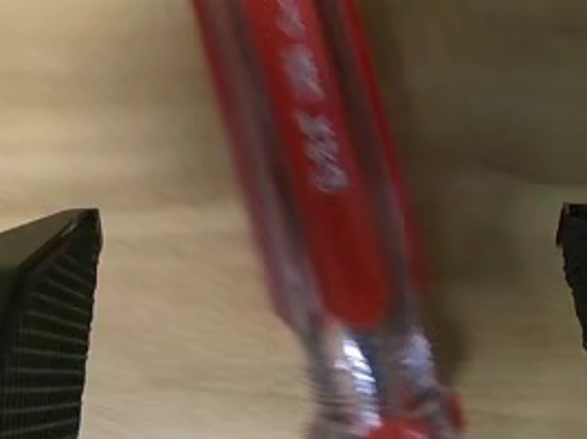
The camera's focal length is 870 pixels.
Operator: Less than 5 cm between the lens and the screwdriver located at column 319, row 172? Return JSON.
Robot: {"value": false}
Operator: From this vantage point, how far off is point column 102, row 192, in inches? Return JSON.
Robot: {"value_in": 5.3}
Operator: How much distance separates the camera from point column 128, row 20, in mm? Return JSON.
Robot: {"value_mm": 134}
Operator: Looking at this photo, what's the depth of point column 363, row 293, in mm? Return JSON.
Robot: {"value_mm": 121}
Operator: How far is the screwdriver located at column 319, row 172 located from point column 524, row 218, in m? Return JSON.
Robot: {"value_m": 0.034}
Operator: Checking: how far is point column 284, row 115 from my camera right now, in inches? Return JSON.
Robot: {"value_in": 4.7}
